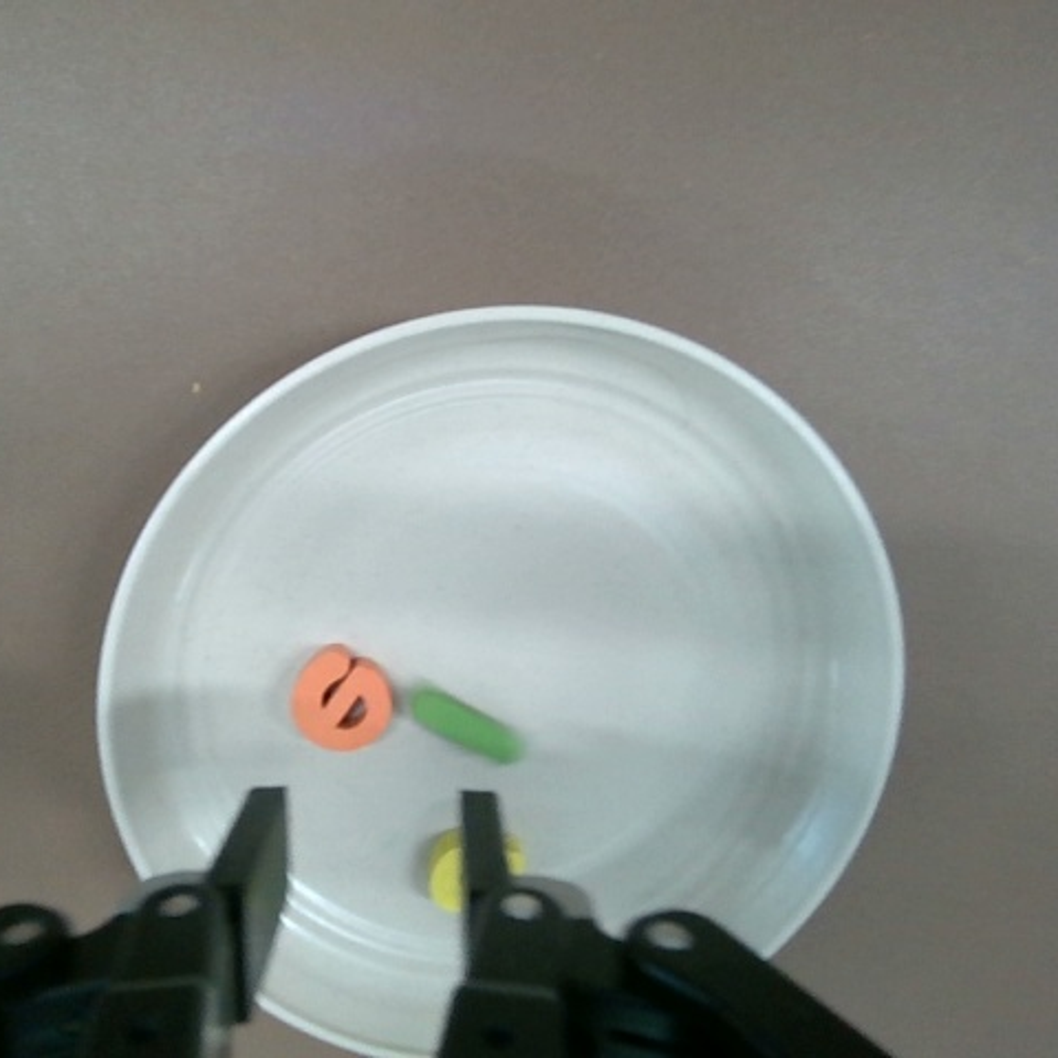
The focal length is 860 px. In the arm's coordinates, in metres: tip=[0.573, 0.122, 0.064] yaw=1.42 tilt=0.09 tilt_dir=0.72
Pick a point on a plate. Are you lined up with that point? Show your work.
Plate: at (649, 530)
Going straight down, the gripper lands at: (374, 730)
Error right in the image ≈ 0.072 m
Error up in the image ≈ 0.048 m
Image right, in the arm's axes = (cos(yaw), sin(yaw)) = (cos(1.42), sin(1.42)) = (0.150, 0.989)
Image up, in the arm's axes = (-sin(yaw), cos(yaw)) = (-0.989, 0.150)
Move = error right * image right + error up * image up = 0.072 * (0.150, 0.989) + 0.048 * (-0.989, 0.150) = (-0.037, 0.078) m
Goal = tip + move = (0.573, 0.122) + (-0.037, 0.078) = (0.536, 0.200) m
Length of the move = sqrt((-0.037)^2 + 0.078^2) = 0.086 m
Lined up (within 0.02 m)? 0.086 >= 0.02, so no
